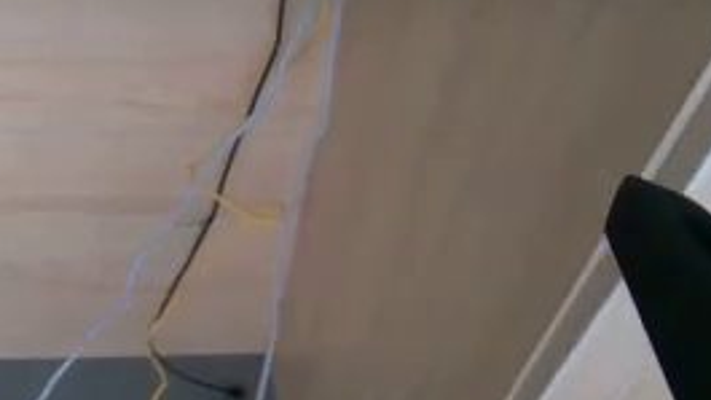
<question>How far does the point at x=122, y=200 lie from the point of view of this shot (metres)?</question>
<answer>0.986 m</answer>
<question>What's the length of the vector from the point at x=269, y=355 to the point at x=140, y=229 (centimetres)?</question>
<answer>29.6 cm</answer>
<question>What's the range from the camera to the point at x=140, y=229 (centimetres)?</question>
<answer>102.1 cm</answer>
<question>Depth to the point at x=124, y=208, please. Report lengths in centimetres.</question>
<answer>99.6 cm</answer>
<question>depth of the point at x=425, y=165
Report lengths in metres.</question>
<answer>0.644 m</answer>
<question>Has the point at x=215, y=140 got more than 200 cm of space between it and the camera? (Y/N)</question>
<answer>N</answer>
